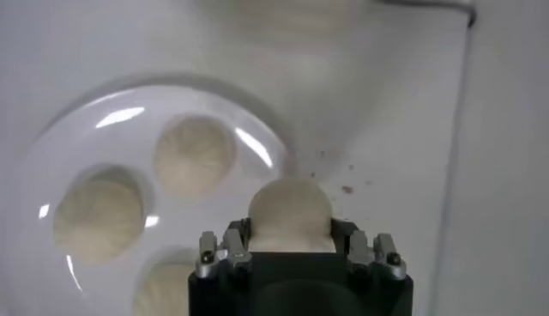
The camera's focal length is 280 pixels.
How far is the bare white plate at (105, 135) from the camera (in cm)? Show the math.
True span ~ 20.1 cm
Edges: (57, 121), (172, 254)
Apparent span = sqrt((172 - 57)**2 + (254 - 121)**2) = 176 px
Depth = focal length * true span / apparent span = 280 * 20.1 / 176 = 32.0 cm
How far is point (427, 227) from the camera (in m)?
0.408
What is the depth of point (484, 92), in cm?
40.2
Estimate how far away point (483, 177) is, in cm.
38.7
